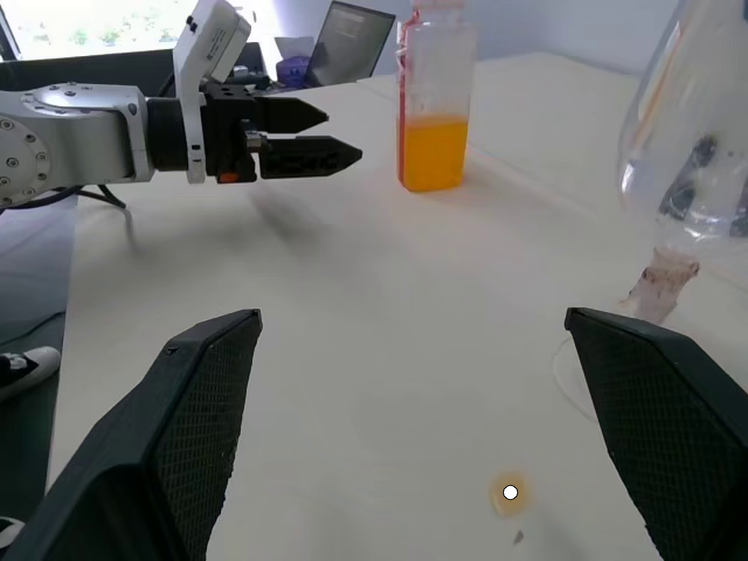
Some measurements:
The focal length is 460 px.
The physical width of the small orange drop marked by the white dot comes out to 1.6 cm.
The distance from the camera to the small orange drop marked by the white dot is 18.9 cm.
